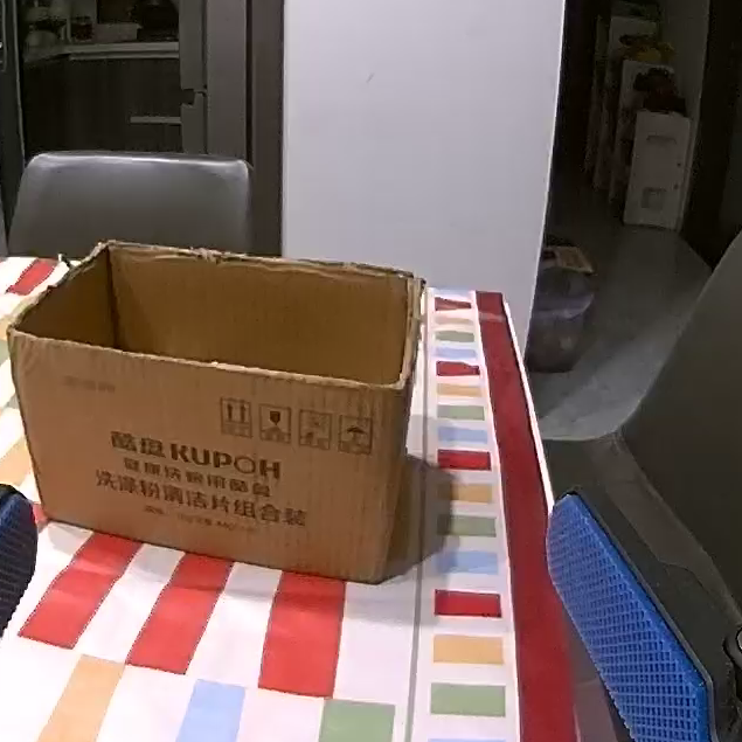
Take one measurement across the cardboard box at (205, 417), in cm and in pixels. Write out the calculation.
Actual span ≈ 20.4 cm
Edge pixels: (192, 550), (222, 255)
Apparent span = √((222 - 192)² + (550 - 255)²) = 297 px
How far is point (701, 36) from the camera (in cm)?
300.2
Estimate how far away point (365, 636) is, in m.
0.379
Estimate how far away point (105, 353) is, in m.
0.383
